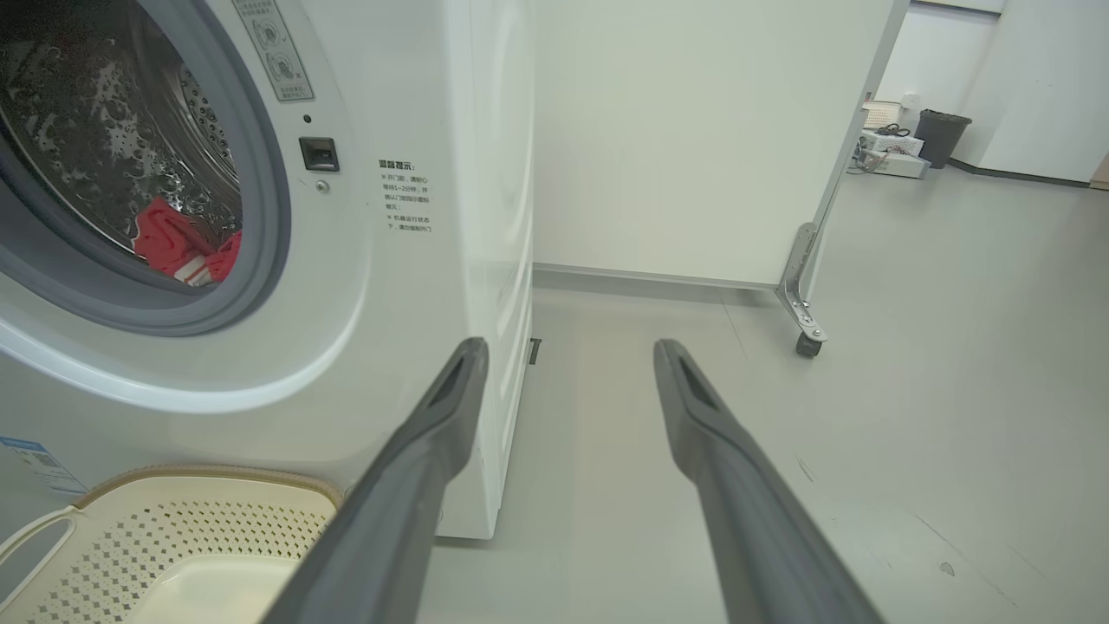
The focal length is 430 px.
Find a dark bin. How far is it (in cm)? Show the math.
Pixel: (941, 126)
Edge pixels: (915, 133), (956, 144)
Size in pixels = sqrt((956 - 915)**2 + (144 - 133)**2) = 42 px
True size ~ 21.2 cm
Depth = focal length * true size / size in pixels = 430 * 21.2 / 42 = 217.0 cm
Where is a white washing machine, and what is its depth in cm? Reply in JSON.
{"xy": [317, 120], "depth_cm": 24.5}
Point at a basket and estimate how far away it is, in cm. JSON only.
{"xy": [183, 547], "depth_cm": 43.8}
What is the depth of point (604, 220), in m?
0.87
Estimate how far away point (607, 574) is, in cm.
47.5
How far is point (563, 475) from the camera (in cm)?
57.9
